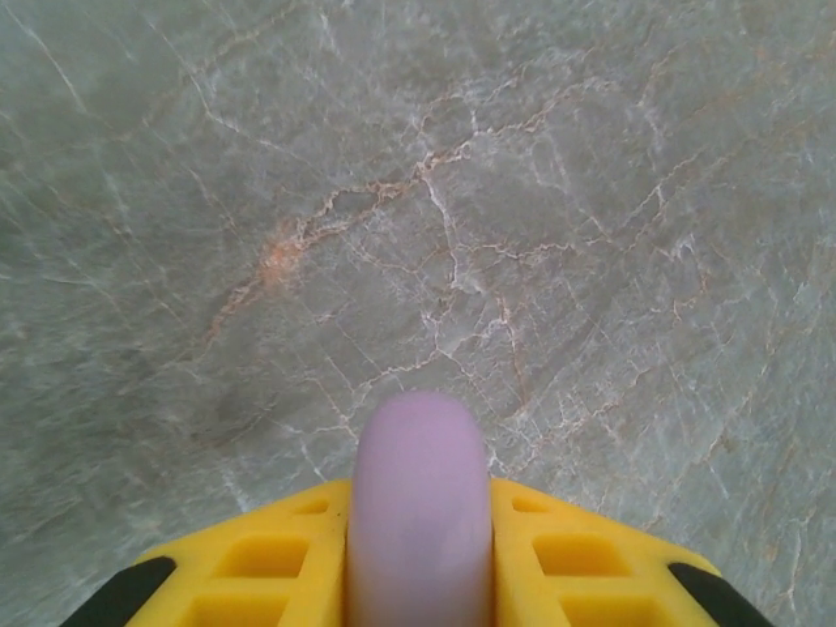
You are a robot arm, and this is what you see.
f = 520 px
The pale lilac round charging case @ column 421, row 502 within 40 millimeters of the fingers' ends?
yep
